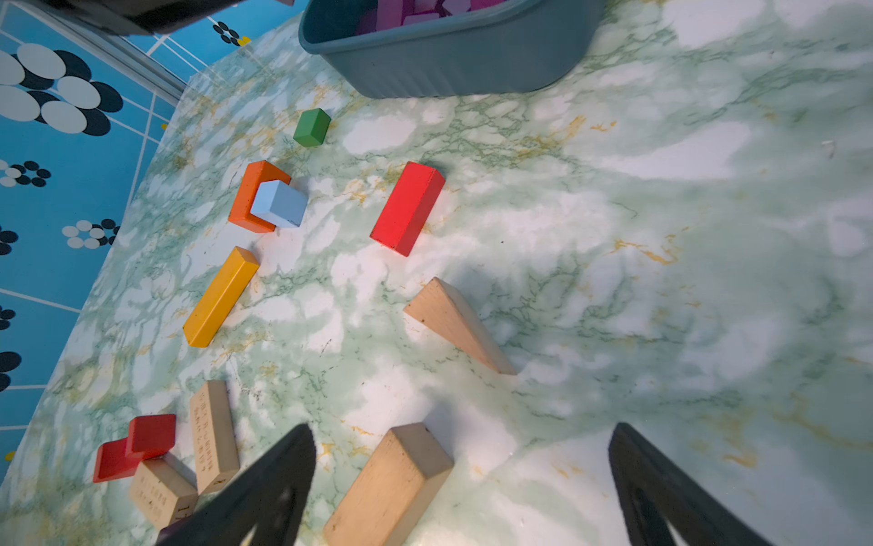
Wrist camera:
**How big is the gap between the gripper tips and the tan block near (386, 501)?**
~7.3 cm.

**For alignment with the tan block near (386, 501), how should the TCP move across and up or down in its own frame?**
Left by 3.1 cm and down by 6.4 cm.

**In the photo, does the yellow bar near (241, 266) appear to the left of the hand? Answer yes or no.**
Yes.

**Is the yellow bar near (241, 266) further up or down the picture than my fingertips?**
Up.

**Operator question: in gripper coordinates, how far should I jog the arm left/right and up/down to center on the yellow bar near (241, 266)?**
Left by 19.8 cm and down by 3.7 cm.

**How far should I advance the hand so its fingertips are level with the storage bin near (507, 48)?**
~14.8 cm.

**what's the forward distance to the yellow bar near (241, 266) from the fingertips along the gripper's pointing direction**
~18.7 cm.

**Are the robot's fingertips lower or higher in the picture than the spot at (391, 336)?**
Lower.

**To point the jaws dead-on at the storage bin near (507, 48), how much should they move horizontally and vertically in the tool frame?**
Right by 2.9 cm and up by 11.4 cm.

